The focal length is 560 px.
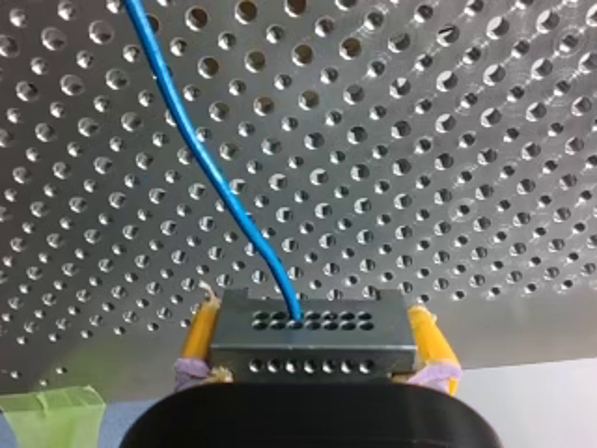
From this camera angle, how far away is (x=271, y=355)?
0.111m

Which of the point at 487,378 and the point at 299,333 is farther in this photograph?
the point at 487,378

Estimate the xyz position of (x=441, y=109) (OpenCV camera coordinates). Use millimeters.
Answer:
(64, -51, 252)

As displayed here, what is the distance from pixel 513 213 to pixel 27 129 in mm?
237

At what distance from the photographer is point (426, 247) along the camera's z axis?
30.0 cm

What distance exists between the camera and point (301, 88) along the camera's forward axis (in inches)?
9.70

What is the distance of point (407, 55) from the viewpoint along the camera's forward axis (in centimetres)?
23.8

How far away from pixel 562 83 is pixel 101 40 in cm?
19.7

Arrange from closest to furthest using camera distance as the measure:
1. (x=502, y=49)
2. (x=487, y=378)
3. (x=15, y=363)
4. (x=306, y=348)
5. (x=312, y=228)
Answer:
(x=306, y=348) → (x=502, y=49) → (x=312, y=228) → (x=15, y=363) → (x=487, y=378)

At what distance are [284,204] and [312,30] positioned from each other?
0.282 ft

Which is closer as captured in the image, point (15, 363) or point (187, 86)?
point (187, 86)

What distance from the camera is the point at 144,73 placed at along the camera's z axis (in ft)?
0.796

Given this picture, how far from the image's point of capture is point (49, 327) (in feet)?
1.096

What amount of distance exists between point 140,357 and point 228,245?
0.355ft

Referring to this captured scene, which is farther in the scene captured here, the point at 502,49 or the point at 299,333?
the point at 502,49

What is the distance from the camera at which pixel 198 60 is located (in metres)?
0.239

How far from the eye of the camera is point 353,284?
0.315 meters

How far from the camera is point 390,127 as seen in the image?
25.7 centimetres

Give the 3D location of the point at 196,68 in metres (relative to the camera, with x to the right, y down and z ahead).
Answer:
(-0.043, -0.066, 0.241)

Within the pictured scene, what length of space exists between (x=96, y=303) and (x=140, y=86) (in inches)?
5.43

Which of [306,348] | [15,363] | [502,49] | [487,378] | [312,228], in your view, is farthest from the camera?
[487,378]

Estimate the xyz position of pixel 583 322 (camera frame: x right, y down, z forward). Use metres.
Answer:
(0.170, 0.058, 0.333)
